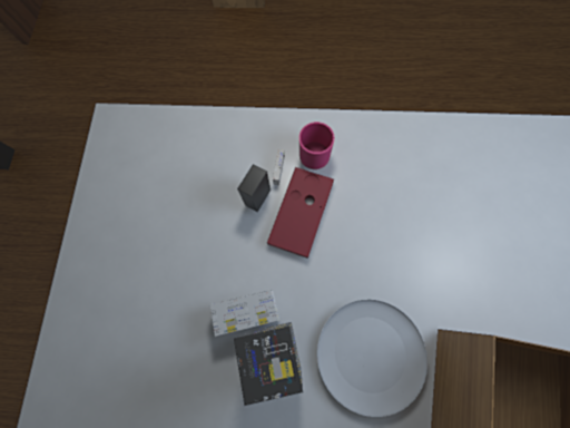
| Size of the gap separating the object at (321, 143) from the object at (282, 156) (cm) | 3 cm |
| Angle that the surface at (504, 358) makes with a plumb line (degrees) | 90 degrees |
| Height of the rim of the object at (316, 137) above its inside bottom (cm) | 8 cm |
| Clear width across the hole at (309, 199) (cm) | 2 cm |
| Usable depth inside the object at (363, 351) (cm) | 2 cm |
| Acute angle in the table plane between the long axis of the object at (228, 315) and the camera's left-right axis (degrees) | 13 degrees |
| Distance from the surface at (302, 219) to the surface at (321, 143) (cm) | 20 cm |
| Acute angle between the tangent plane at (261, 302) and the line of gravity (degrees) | 90 degrees |
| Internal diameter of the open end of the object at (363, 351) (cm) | 21 cm |
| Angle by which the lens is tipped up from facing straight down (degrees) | 17 degrees |
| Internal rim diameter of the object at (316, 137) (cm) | 7 cm |
